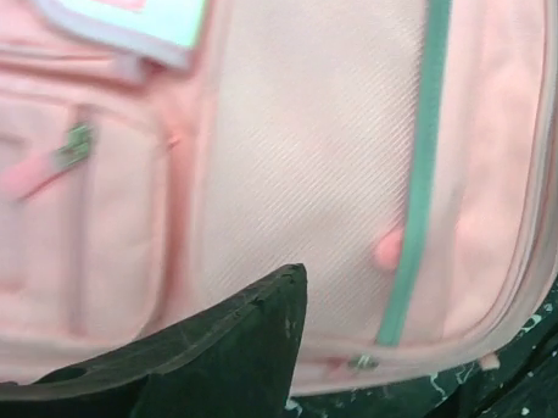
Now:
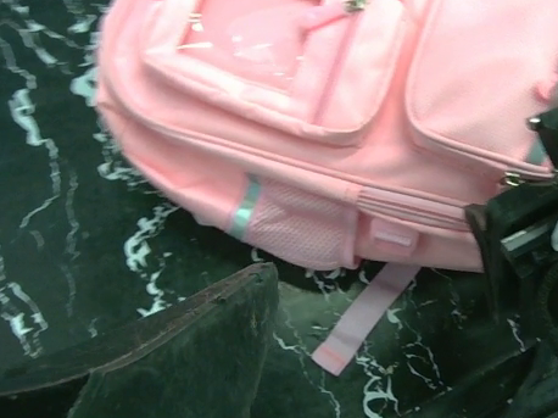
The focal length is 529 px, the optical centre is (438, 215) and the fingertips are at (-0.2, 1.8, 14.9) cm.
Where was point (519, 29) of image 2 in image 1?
[337, 159]
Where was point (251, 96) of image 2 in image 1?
out of view
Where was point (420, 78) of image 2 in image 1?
[205, 251]
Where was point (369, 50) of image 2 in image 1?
[119, 217]
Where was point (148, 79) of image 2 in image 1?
out of view
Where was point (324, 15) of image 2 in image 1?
[35, 178]
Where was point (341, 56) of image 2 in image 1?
[82, 232]
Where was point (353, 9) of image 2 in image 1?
[76, 159]
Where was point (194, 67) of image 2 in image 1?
out of view
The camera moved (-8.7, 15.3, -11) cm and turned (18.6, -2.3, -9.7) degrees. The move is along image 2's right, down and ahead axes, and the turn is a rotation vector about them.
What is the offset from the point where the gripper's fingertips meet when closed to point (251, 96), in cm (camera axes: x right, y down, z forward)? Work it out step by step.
Match in image 1: out of view, so can't triangulate
Depth ≈ 32.2 cm
Right of the camera = (x - centre x) · depth / focal length = (251 - 438) · 32.2 / 529 = -11.4 cm
Down from the camera = (y - centre y) · depth / focal length = (96 - 215) · 32.2 / 529 = -7.2 cm
From the fingertips = (right, down, depth) - fingertips = (-11.4, -7.2, 32.2) - (-0.2, 1.8, 14.9) = (-11.2, -9.0, 17.3) cm
Is that point where the fingertips would close? no
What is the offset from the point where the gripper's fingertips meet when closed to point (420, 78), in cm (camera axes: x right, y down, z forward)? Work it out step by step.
Match in image 1: (205, 251)
Lens distortion: small
Without the rotation = (205, 251) rotated by (-18.6, 2.3, 9.7) degrees = (198, 389)
Shift in y = 389 - 78 = 311 px
Pixels from centre = 389 - 215 = 174 px
Depth = (focal length · move down - pixels from centre · move ahead) / shift = (529 · 15.3 - 174 · (-11)) / 311 = (8093.7 - (-1914)) / 311 = 10007.7 / 311 = 32.2 cm
Right of the camera = (x - centre x) · depth / focal length = (420 - 438) · 32.2 / 529 = -1.1 cm
Down from the camera = (y - centre y) · depth / focal length = (78 - 215) · 32.2 / 529 = -8.3 cm
From the fingertips = (right, down, depth) - fingertips = (-1.1, -8.3, 32.2) - (-0.2, 1.8, 14.9) = (-0.9, -10.1, 17.3) cm
Is that point where the fingertips would close? no
